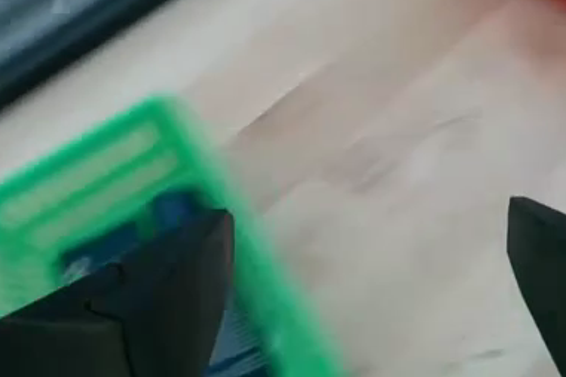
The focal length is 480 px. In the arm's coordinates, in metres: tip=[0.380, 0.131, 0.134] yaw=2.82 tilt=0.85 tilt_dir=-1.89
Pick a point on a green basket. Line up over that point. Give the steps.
Green basket: at (86, 190)
Where the gripper would land: (344, 311)
Error right in the image ~ -0.127 m
Error up in the image ~ 0.052 m
Image right, in the arm's axes = (cos(yaw), sin(yaw)) = (cos(2.82), sin(2.82)) = (-0.949, 0.316)
Image up, in the arm's axes = (-sin(yaw), cos(yaw)) = (-0.316, -0.949)
Move = error right * image right + error up * image up = -0.127 * (-0.949, 0.316) + 0.052 * (-0.316, -0.949) = (0.104, -0.089) m
Target = tip + move = (0.380, 0.131) + (0.104, -0.089) = (0.484, 0.042) m
Distance to move = sqrt(0.104**2 + (-0.089)**2) = 0.137 m
Already lined up (within 0.02 m)? 0.137 >= 0.02, so no
